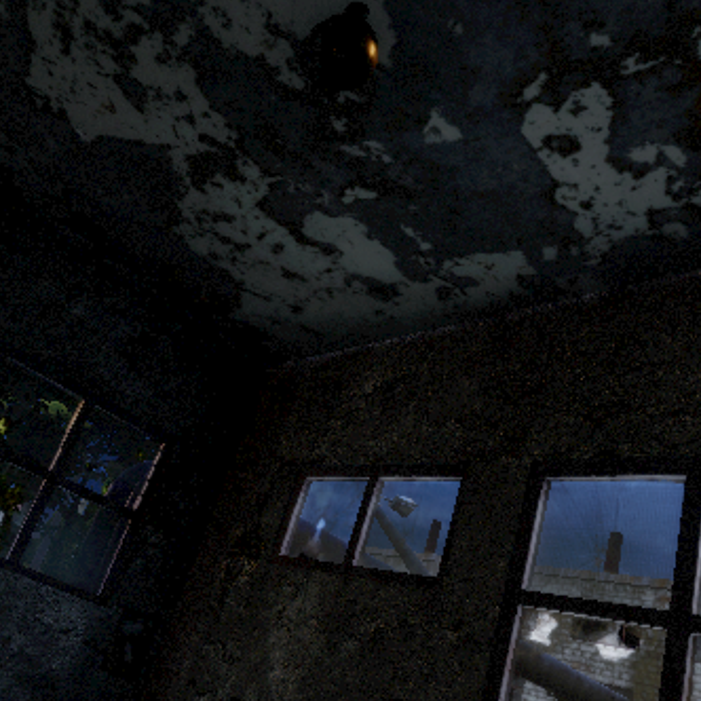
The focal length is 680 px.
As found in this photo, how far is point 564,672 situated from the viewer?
55.0 feet

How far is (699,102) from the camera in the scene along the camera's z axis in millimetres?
5082

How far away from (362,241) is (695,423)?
3527mm

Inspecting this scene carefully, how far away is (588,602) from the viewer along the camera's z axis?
5442 mm

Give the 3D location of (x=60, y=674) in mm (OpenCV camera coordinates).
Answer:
(-3639, 4051, 7744)

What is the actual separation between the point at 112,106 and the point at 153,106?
0.47m

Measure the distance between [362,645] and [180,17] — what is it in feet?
19.3

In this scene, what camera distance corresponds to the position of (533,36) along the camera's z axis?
494cm

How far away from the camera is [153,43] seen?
5.76m

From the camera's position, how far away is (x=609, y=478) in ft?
19.6

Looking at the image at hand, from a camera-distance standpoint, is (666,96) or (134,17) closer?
(666,96)

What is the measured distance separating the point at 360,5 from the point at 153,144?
111 inches

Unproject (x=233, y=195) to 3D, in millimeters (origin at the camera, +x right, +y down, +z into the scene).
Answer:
(-1306, -1643, 7257)

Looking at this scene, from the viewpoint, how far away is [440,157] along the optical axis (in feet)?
19.9

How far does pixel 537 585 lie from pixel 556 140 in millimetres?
30156

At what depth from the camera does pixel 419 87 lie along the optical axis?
5512mm

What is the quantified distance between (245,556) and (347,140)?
530cm

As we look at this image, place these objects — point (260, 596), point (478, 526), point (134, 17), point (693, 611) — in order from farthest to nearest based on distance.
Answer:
point (260, 596)
point (478, 526)
point (134, 17)
point (693, 611)

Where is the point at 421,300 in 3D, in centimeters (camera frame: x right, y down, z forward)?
(74, -54, 804)

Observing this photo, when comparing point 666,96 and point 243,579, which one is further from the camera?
point 243,579

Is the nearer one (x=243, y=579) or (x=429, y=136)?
(x=429, y=136)

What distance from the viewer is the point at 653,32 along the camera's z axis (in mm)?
4736

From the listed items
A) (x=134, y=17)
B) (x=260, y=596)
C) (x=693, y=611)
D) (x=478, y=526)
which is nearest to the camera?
(x=693, y=611)
